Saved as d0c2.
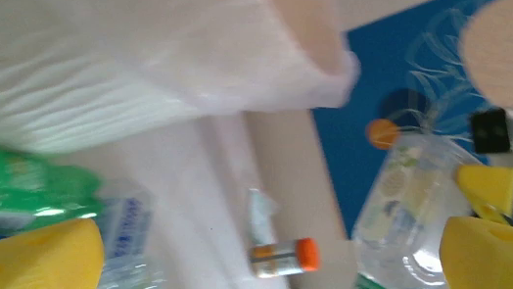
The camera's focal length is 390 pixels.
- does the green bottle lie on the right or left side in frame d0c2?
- left
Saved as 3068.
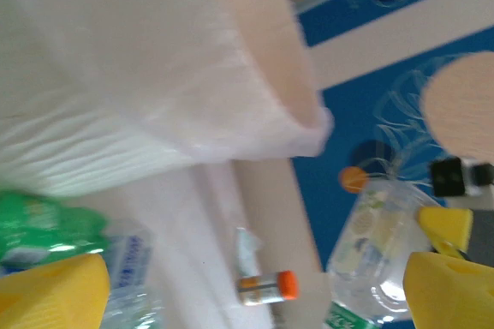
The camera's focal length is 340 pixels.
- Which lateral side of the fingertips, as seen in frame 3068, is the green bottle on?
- left
